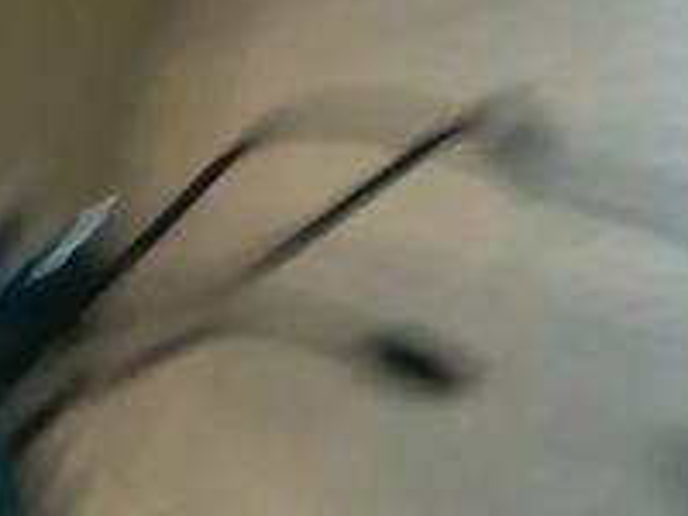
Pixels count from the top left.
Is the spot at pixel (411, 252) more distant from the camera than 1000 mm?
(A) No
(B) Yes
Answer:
A
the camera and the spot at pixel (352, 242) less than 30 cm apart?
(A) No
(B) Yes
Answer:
A
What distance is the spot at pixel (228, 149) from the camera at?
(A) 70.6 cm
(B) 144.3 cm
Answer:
A
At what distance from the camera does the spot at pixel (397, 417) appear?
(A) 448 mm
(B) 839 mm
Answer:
A
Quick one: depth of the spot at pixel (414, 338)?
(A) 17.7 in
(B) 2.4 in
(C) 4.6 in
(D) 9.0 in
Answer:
A
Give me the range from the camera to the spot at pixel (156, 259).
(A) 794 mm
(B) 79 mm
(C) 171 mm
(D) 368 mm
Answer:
A
